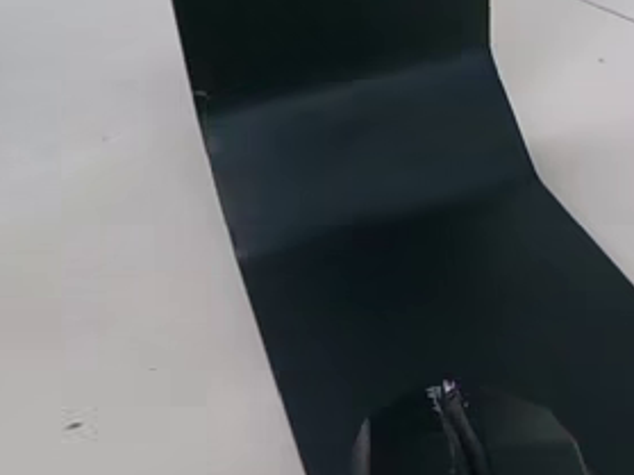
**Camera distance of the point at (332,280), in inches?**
5.3 inches from the camera.

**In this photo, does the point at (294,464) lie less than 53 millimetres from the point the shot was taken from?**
No

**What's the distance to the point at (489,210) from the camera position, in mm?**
It's roughly 145 millimetres from the lens.

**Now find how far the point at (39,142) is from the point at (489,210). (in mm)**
94 millimetres

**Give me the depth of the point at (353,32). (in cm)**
The depth is 14.8 centimetres.

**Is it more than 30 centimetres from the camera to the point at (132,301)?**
No

